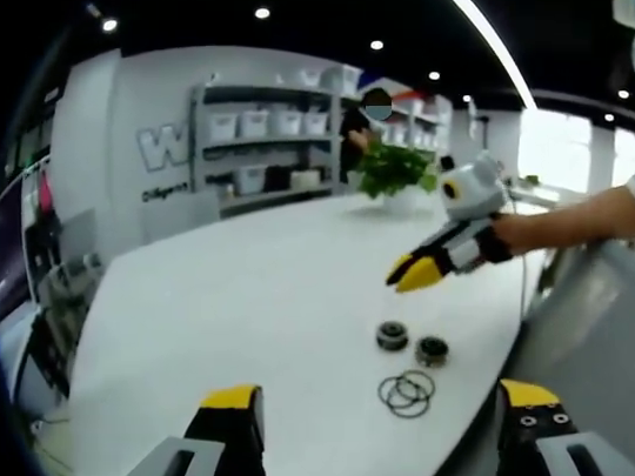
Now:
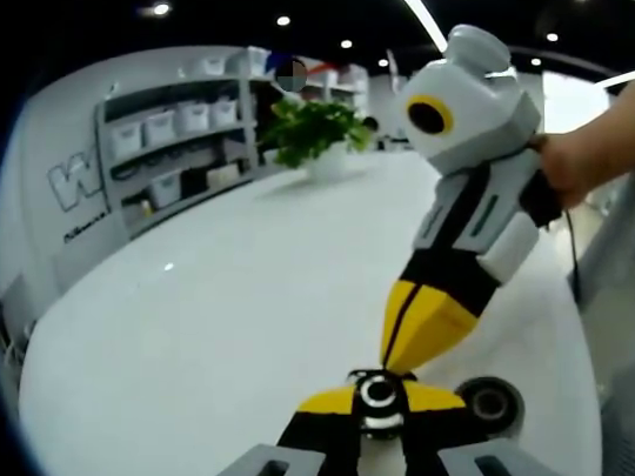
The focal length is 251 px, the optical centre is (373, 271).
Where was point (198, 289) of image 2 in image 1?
[300, 272]
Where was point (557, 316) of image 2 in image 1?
[501, 331]
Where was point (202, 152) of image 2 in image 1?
[289, 153]
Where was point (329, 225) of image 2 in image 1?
[391, 252]
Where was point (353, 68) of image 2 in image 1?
[438, 100]
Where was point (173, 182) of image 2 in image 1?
[258, 175]
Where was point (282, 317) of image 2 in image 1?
[355, 297]
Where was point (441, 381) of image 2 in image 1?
[421, 338]
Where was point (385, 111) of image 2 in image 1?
[462, 147]
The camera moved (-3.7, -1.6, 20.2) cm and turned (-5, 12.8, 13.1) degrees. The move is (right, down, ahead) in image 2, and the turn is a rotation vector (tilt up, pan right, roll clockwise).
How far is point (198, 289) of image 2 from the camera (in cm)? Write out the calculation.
In image 1: (300, 272)
Lens distortion: too large to triangulate
Depth by eye ≈ 26.9 cm
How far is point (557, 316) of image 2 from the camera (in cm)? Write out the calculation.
In image 1: (501, 331)
Lens distortion: too large to triangulate
Depth by eye ≈ 17.4 cm
